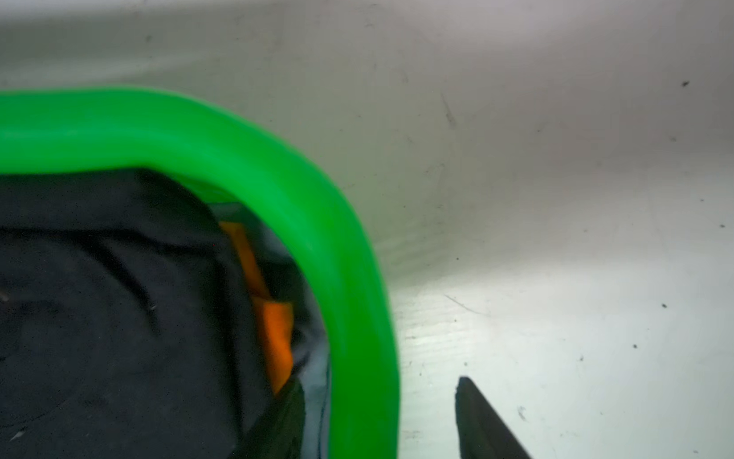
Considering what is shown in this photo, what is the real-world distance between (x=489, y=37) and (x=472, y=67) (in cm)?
1.5

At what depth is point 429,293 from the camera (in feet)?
0.531

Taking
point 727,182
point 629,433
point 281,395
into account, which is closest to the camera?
point 281,395

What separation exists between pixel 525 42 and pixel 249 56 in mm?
139

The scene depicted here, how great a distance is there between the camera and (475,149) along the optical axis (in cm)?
15.0

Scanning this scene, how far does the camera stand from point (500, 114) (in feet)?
0.479

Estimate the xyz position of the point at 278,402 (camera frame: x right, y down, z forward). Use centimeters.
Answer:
(-2.4, 4.3, 8.3)

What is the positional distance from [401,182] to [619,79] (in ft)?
0.370

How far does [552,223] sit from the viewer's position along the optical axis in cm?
15.0

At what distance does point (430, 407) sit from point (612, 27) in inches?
7.93

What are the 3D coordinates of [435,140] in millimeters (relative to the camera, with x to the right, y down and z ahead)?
(35, -43, 151)

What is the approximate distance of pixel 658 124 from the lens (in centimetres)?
13.8

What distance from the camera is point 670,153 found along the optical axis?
139 mm

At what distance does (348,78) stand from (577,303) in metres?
0.160

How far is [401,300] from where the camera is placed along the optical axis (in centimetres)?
16.4

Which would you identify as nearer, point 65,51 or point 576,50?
point 576,50

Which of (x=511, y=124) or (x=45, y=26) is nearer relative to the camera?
(x=511, y=124)

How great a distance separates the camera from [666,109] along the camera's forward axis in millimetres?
137

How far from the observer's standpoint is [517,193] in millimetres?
150

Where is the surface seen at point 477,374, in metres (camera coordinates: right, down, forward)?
(0.061, 0.074, 0.164)

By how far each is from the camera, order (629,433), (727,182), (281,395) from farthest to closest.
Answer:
(629,433)
(727,182)
(281,395)

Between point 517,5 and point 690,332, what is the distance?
0.575 feet
